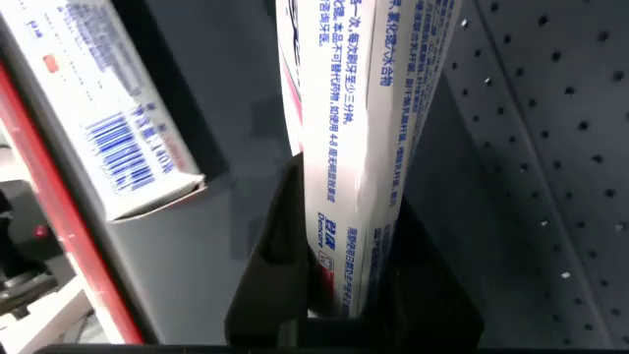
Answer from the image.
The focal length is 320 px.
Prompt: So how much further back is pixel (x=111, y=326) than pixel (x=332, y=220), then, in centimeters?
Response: 12.8 cm

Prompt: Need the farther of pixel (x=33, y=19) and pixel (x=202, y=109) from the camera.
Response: pixel (x=202, y=109)

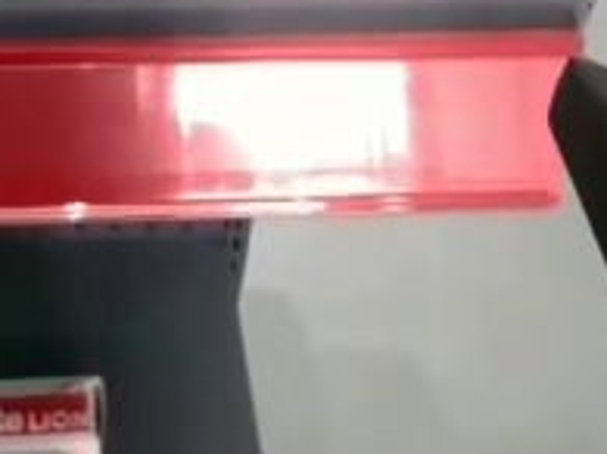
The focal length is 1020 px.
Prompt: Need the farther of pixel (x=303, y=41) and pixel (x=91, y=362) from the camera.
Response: pixel (x=91, y=362)

